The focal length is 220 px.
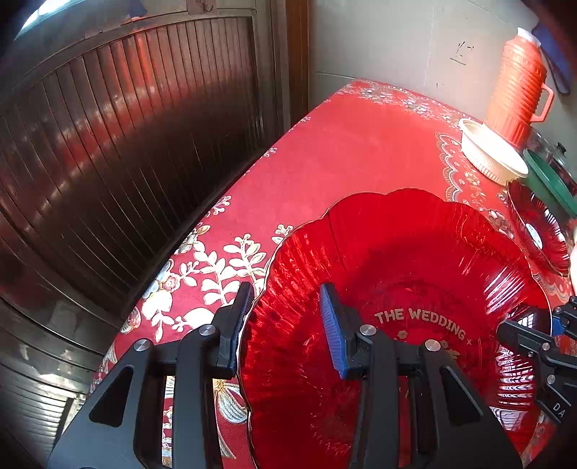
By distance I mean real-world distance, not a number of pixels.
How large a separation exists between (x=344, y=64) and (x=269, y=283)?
28.47 inches

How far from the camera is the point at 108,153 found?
23.4 cm

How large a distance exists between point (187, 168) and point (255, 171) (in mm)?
261

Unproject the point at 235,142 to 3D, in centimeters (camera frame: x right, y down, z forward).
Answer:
(-12.6, -23.5, 51.4)

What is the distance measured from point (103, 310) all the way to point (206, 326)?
381mm

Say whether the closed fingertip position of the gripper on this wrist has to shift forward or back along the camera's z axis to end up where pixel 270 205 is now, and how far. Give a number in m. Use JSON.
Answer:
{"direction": "forward", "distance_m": 0.059}

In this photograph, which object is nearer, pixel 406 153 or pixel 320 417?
pixel 320 417

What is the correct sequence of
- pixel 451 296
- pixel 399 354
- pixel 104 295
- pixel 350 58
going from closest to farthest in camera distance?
1. pixel 399 354
2. pixel 451 296
3. pixel 104 295
4. pixel 350 58

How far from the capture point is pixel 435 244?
0.14 metres

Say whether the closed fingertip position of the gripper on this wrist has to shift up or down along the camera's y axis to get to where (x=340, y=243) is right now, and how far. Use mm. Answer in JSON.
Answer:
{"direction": "up", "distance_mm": 30}

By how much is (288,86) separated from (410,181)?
0.55 m

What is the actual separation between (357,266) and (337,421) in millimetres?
95

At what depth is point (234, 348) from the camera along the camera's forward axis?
0.07 meters

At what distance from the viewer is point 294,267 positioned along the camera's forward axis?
110mm

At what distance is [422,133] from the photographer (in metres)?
0.29

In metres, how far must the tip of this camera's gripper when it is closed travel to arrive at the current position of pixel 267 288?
0.04

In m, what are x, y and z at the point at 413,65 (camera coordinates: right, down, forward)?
(0.372, -0.495, 0.422)

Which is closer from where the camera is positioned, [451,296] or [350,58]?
[451,296]

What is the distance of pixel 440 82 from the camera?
41.3cm

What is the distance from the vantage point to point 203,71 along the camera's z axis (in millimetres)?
324

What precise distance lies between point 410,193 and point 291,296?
10.3 centimetres

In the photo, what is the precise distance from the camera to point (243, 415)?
95 mm

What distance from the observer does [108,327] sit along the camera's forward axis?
0.960ft

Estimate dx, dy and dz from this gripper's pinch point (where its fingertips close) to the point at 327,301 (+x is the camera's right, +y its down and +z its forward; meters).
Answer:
(0.019, -0.005, -0.033)

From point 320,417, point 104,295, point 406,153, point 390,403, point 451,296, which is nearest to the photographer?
point 390,403

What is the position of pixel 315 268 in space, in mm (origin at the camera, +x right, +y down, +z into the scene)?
(16, 17, 118)

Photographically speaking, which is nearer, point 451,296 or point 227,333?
point 227,333
